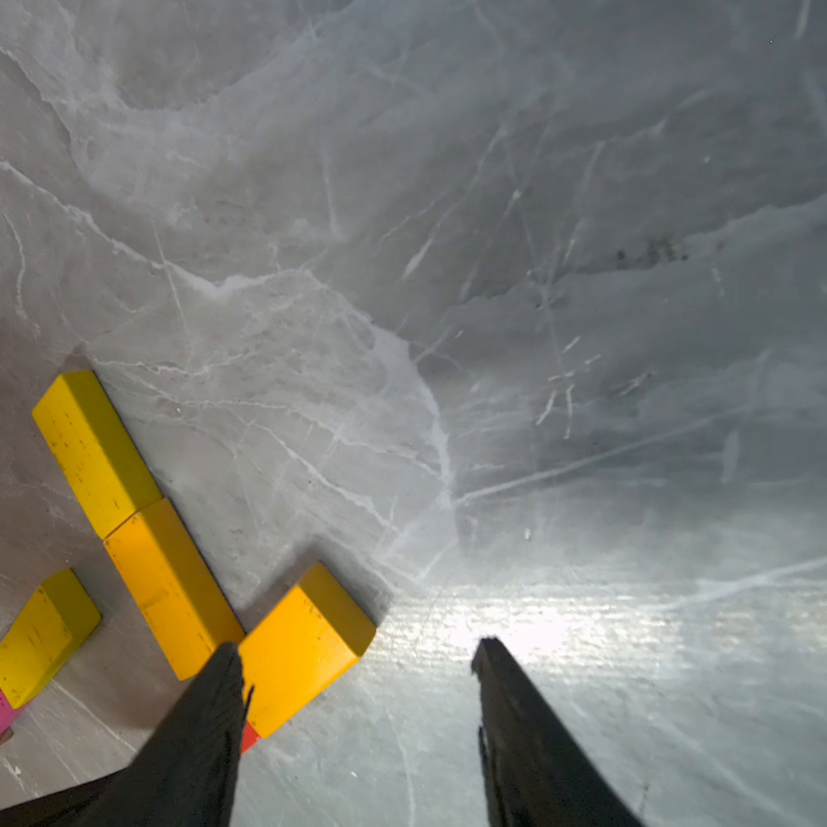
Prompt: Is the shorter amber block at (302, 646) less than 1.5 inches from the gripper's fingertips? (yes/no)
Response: No.

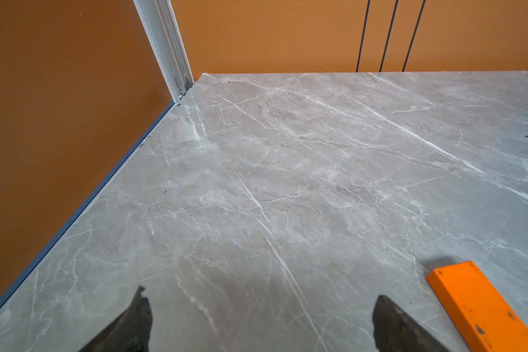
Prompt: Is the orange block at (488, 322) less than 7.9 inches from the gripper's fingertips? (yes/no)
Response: Yes.

